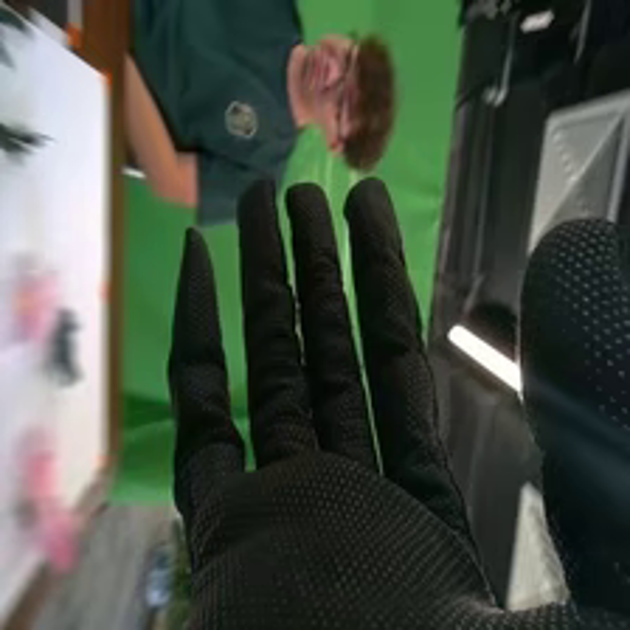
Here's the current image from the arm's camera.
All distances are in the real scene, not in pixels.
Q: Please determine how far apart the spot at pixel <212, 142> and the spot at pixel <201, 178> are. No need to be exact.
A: 6 cm
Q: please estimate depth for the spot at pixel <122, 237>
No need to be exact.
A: 46 cm
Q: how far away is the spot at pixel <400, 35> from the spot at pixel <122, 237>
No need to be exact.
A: 125 cm
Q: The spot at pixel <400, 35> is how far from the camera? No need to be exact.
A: 135 cm
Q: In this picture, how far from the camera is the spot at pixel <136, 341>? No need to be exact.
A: 138 cm
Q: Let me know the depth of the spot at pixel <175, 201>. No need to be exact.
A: 88 cm
